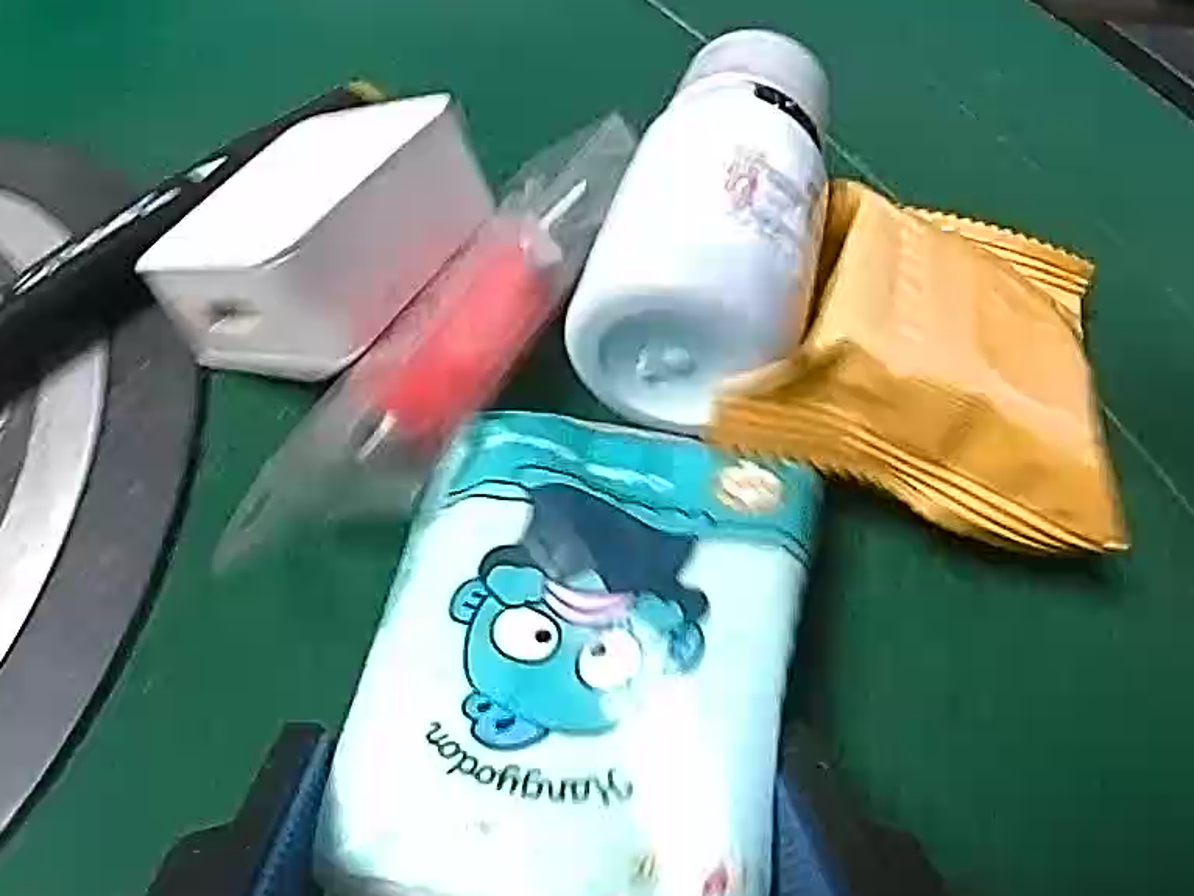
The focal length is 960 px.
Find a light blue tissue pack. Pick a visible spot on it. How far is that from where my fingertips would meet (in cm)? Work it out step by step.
Where the fingertips would meet: at (542, 740), depth ≈ 13.1 cm
Light blue tissue pack: at (552, 765), depth ≈ 10.7 cm
Ahead = object depth − fingertip depth = 10.7 − 13.1 = -2.4 cm
Right of the fingertips ≈ 0.1 cm
Down from the fingertips ≈ -0.3 cm
Total distance = √(ahead² + right² + down²) = √((-2.4)² + 0.1² + (-0.3)²) = 2.4 cm
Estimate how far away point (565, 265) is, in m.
0.155
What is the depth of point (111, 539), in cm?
14.9
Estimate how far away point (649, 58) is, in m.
0.232
